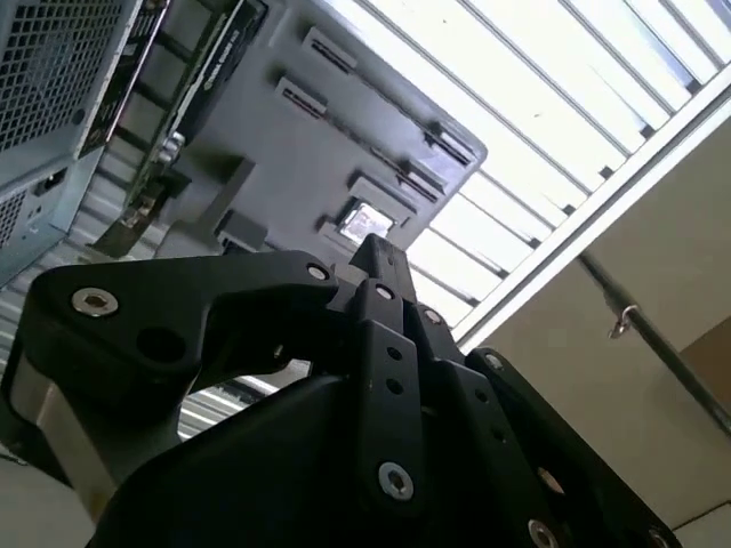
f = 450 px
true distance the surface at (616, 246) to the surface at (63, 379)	137.4 cm
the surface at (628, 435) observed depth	176.9 cm
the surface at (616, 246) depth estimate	122.6 cm
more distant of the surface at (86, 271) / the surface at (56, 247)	the surface at (56, 247)
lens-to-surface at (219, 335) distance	9.3 cm
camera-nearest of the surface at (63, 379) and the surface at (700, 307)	the surface at (63, 379)
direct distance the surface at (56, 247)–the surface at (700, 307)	160.0 cm
